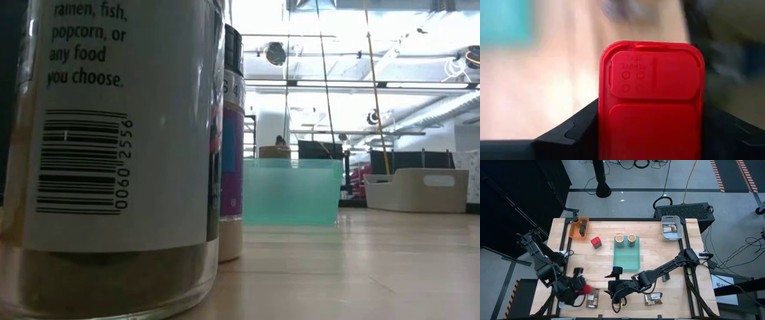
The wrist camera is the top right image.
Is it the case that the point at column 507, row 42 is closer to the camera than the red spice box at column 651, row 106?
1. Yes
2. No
2
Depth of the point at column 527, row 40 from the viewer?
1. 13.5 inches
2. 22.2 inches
1
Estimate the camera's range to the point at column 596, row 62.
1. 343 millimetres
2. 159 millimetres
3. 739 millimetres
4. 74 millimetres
1
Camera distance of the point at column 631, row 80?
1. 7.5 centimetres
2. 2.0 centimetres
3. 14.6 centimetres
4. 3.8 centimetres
1
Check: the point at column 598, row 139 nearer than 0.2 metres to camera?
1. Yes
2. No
1
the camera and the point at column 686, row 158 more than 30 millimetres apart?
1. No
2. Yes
2
